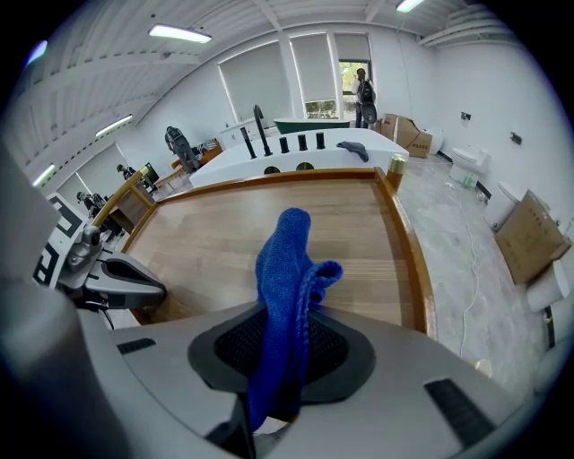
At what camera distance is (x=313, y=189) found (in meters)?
0.205

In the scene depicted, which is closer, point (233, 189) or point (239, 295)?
point (239, 295)

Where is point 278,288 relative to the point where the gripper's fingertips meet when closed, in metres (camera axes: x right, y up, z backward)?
(0.002, 0.019, 0.017)

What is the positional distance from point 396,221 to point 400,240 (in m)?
0.023

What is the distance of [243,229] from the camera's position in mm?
189

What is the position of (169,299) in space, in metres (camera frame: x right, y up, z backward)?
(-0.161, -0.085, -0.143)

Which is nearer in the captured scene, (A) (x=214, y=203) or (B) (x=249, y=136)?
(A) (x=214, y=203)

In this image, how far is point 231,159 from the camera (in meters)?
0.872

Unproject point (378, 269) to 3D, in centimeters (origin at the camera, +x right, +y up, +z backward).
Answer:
(8.7, -2.9, -11.3)

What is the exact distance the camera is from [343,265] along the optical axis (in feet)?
0.409

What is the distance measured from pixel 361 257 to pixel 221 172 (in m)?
0.967

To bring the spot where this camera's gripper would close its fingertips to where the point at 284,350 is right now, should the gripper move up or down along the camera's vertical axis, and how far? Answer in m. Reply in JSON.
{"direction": "down", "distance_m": 0.023}

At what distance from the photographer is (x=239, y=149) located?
1070 mm

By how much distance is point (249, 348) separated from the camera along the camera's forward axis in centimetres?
7.0

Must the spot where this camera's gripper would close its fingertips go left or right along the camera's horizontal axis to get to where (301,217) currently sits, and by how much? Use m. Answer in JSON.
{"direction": "right", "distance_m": 0.020}

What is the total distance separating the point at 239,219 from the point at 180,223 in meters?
0.162

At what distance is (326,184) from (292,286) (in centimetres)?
17.8

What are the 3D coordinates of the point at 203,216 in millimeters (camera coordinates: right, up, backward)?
(-161, 42, -240)

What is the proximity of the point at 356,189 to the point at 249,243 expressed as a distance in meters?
0.171

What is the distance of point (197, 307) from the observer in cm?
13.0

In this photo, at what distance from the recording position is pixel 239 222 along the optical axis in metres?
0.199

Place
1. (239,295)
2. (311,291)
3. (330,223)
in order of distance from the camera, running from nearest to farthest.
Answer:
(311,291) → (239,295) → (330,223)

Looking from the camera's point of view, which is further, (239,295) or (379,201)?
(379,201)

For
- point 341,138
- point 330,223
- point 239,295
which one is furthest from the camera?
point 341,138

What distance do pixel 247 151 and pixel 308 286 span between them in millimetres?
1127

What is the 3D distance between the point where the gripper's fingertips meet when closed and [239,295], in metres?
0.048

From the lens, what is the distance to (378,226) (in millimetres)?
139
